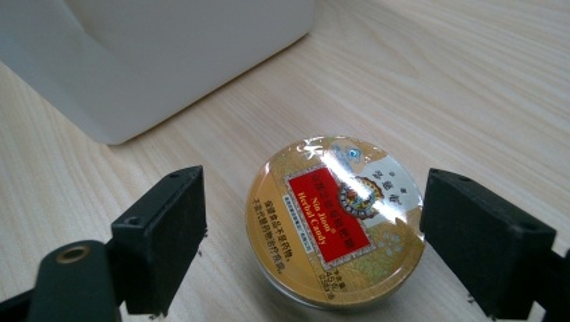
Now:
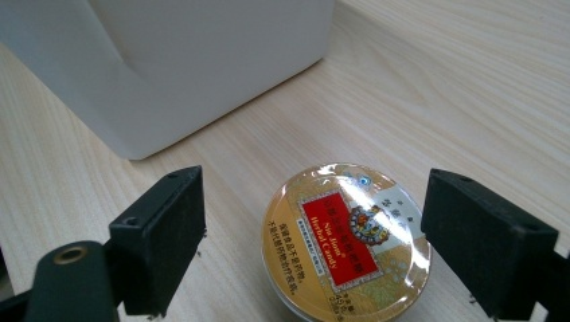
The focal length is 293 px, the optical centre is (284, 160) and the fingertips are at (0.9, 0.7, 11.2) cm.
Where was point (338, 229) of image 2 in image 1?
[327, 204]
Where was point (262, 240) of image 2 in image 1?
[247, 219]
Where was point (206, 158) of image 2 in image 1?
[189, 140]
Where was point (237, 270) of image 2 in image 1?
[223, 253]
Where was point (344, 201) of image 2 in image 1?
[333, 175]
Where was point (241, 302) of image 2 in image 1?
[228, 286]
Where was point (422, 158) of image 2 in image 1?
[415, 131]
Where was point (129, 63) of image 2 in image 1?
[94, 34]
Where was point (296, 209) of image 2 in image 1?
[282, 186]
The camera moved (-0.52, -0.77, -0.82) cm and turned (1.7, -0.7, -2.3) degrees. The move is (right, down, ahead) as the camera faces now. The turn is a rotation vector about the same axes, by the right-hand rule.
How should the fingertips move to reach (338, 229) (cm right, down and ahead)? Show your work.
In image 1: (327, 204)
Lens distortion: small
Without the rotation = (327, 204) rotated by (-1.7, 0.7, 2.3) degrees = (329, 215)
Disparity in y = 215 - 229 = -14 px
Pixels from centre = 215 - 160 = 55 px
Depth = (focal length * move down - pixels from centre * move ahead) / disparity = (293 * (-0.77) - 55 * (-0.82)) / (-14) = (-225.61 - (-45.1)) / (-14) = -180.51 / (-14) = 12.9 cm
Right of the camera = (x - centre x) * depth / focal length = (338 - 284) * 12.9 / 293 = 2.4 cm
Down from the camera = (y - centre y) * depth / focal length = (229 - 160) * 12.9 / 293 = 3.0 cm
From the fingertips = (right, down, depth) - fingertips = (2.4, 3.0, 12.9) - (0.9, 0.7, 11.2) = (1.5, 2.3, 1.7) cm
Would closing now pinch that exact spot? no
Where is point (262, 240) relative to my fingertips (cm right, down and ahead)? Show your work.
In image 1: (247, 219)
Lens distortion: small
Without the rotation = (247, 219) rotated by (-1.7, 0.7, 2.3) degrees = (248, 227)
Disparity in x = 248 - 262 = -14 px
Pixels from centre = 248 - 284 = -36 px
Depth = (focal length * move right - pixels from centre * move ahead) / disparity = (293 * (-0.52) - (-36) * (-0.82)) / (-14) = (-152.36 - 29.52) / (-14) = -181.88 / (-14) = 13.0 cm
Right of the camera = (x - centre x) * depth / focal length = (262 - 284) * 13.0 / 293 = -1.0 cm
Down from the camera = (y - centre y) * depth / focal length = (240 - 160) * 13.0 / 293 = 3.5 cm
From the fingertips = (right, down, depth) - fingertips = (-1.0, 3.5, 13.0) - (0.9, 0.7, 11.2) = (-1.9, 2.8, 1.8) cm
Would closing now pinch that exact spot? no
